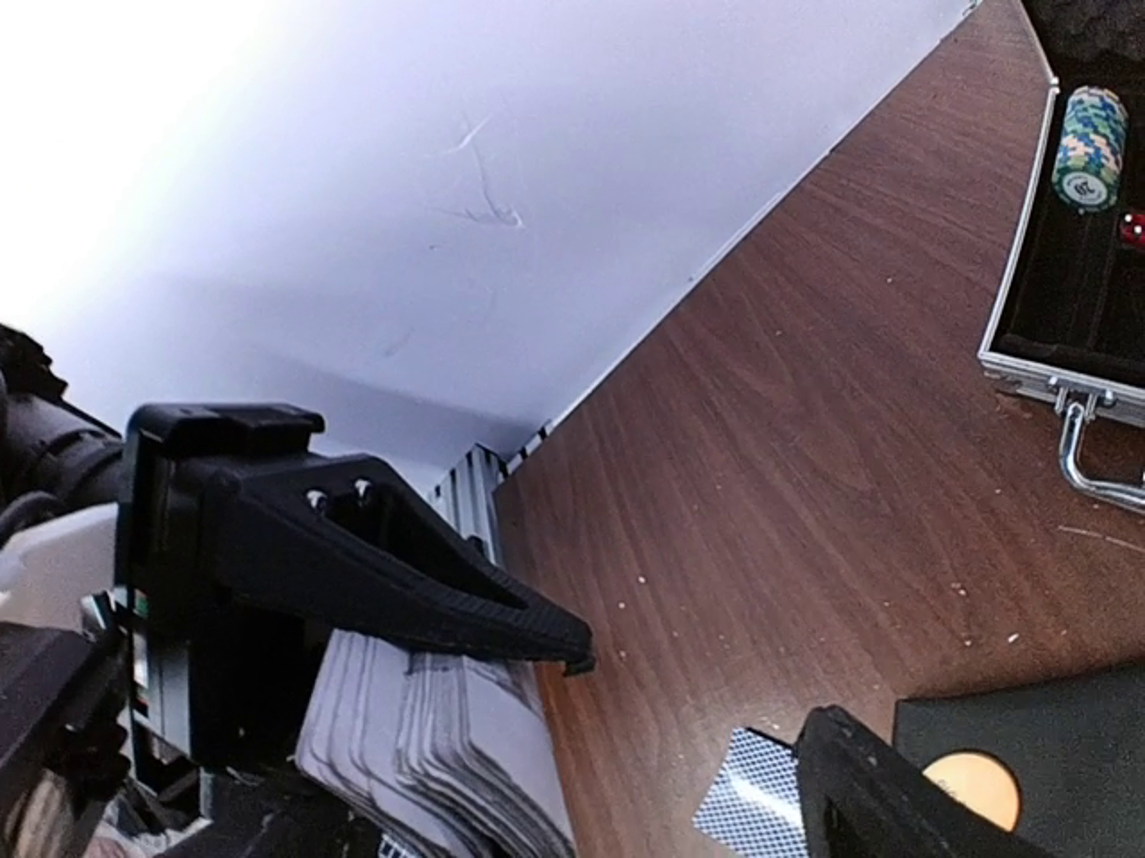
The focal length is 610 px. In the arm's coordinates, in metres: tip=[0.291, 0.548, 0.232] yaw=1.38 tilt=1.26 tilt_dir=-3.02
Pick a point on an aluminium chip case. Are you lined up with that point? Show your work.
Aluminium chip case: pixel (1034, 329)
Going straight down, the gripper lands at: (590, 751)
Error right in the picture ≈ 0.130 m
Error up in the picture ≈ 0.172 m
Picture right, in the arm's axes = (cos(yaw), sin(yaw)) = (cos(1.38), sin(1.38)) = (0.190, 0.982)
Picture up, in the arm's axes = (-sin(yaw), cos(yaw)) = (-0.982, 0.190)
Move = error right * picture right + error up * picture up = 0.130 * (0.190, 0.982) + 0.172 * (-0.982, 0.190) = (-0.144, 0.160) m
Target = tip + move = (0.291, 0.548) + (-0.144, 0.160) = (0.147, 0.708) m
Length of the move = sqrt((-0.144)^2 + 0.160^2) = 0.215 m
Lined up (within 0.02 m)? 0.215 >= 0.02, so no
